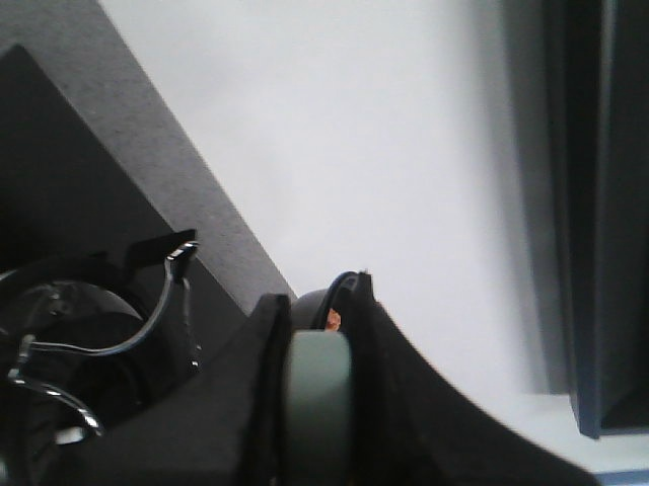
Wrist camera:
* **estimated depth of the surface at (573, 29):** 31.7 cm
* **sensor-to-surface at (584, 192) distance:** 40.3 cm
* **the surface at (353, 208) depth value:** 51.4 cm
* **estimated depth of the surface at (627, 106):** 35.0 cm
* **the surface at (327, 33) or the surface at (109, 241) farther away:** the surface at (327, 33)
